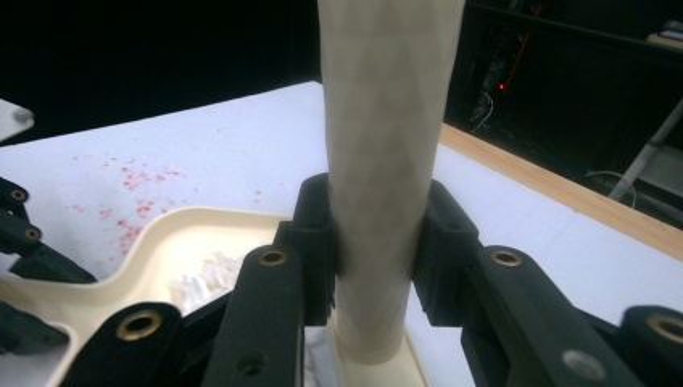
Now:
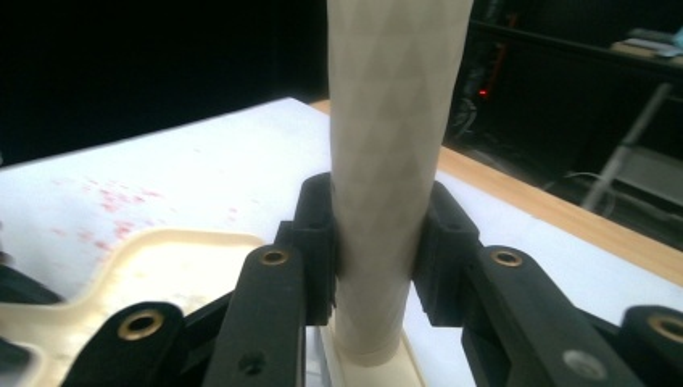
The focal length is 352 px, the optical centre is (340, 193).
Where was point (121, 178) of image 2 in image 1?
[142, 155]
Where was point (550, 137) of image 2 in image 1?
[570, 134]
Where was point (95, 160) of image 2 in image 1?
[115, 137]
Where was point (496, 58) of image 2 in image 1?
[517, 52]
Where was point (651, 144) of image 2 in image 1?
[677, 144]
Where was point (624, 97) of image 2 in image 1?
[652, 94]
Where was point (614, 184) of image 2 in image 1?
[636, 184]
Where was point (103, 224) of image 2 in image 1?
[124, 202]
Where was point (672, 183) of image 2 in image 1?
out of view
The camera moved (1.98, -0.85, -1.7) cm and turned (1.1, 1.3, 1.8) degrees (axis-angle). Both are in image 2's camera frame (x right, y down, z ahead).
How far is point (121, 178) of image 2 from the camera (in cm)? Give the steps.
Same point in image 1: (142, 155)
Lens distortion: small
With the camera's turn undone = (142, 155) rotated by (-1.1, -1.3, -1.8) degrees = (131, 168)
Parallax in x = 131 - 121 = 10 px
Pixels from centre = 131 - 340 = -209 px
Depth = (focal length × move right - pixels from centre × move ahead) / parallax = (352 × 1.98 - (-209) × (-1.7)) / 10 = (696.96 - 355.3) / 10 = 341.66 / 10 = 34.2 cm
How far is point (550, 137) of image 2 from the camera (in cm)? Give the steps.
Same point in image 1: (570, 134)
Lens distortion: small
With the camera's turn undone = (570, 134) rotated by (-1.1, -1.3, -1.8) degrees = (556, 135)
Parallax in x = 556 - 550 = 6 px, too small to triangulate
Depth ≈ 158.9 cm
